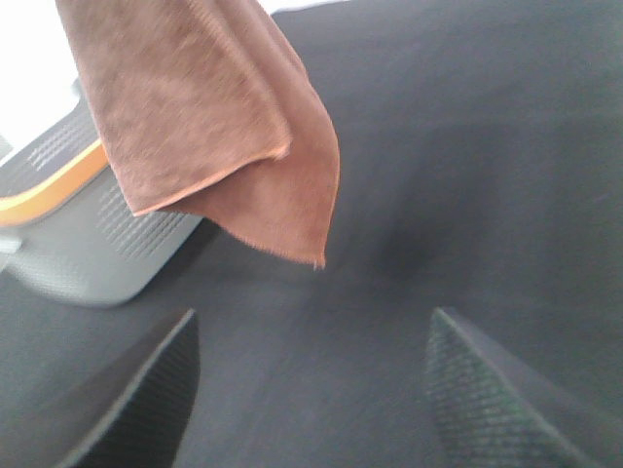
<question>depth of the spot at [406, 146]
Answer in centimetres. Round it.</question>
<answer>45 cm.</answer>
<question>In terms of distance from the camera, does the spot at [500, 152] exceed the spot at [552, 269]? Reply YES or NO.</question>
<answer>YES.</answer>
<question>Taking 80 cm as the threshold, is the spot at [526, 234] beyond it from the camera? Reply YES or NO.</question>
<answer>NO.</answer>
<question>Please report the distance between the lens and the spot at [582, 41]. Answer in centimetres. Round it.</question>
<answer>48 cm.</answer>
